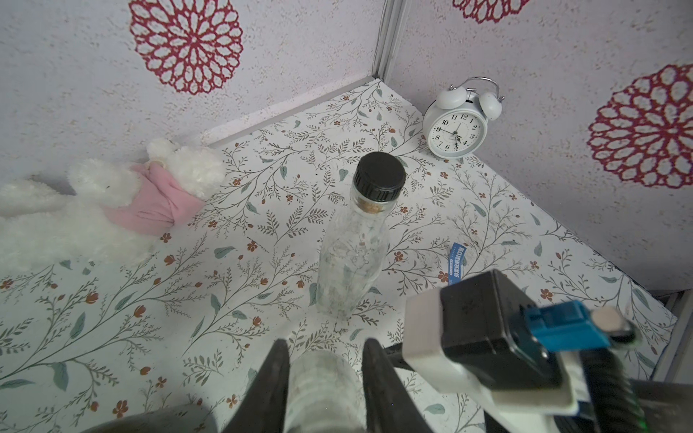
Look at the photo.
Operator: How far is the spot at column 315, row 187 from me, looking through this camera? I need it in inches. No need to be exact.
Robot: The depth is 18 in.
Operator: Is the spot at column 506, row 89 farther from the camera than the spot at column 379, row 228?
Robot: yes
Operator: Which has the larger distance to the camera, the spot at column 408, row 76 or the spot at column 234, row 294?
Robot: The spot at column 408, row 76 sits farther back.
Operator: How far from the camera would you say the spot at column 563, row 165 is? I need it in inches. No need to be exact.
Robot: Roughly 18 in from the viewpoint.
